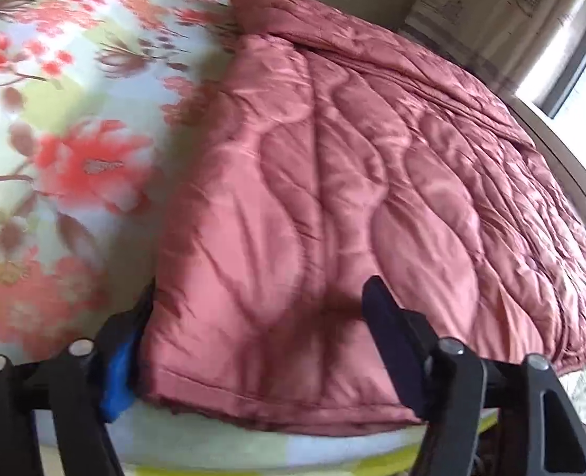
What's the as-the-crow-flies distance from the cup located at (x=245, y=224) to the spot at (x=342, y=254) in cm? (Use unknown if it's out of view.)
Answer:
unknown
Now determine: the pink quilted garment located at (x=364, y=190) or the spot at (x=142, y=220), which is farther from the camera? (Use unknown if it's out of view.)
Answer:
The pink quilted garment located at (x=364, y=190) is further.
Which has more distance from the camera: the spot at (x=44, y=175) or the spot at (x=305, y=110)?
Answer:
Farther: the spot at (x=305, y=110)
